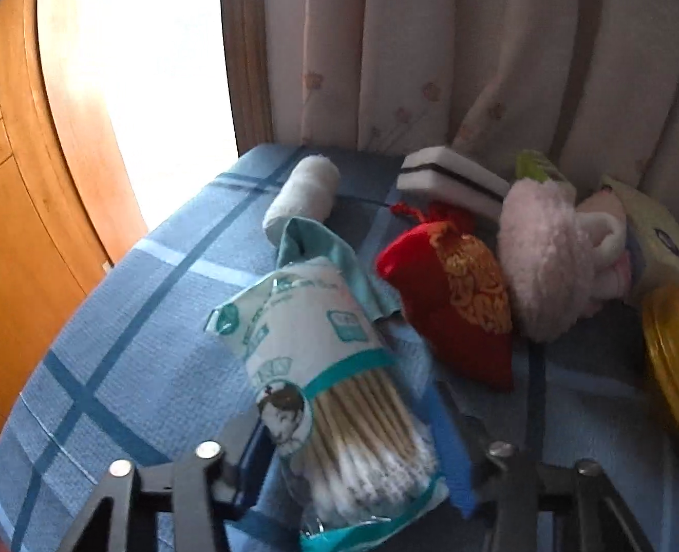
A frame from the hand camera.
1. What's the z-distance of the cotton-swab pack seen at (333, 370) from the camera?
0.09 m
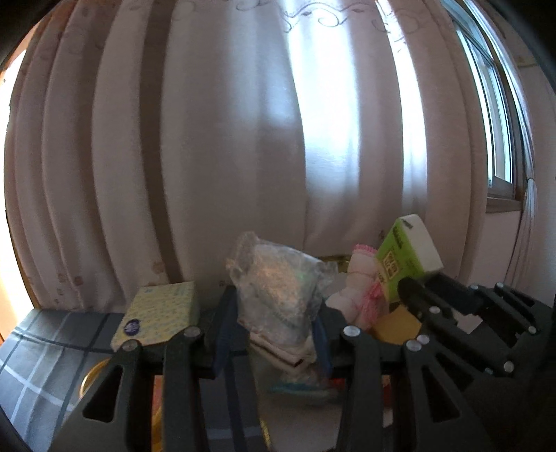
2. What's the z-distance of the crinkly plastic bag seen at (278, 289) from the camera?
0.10 m
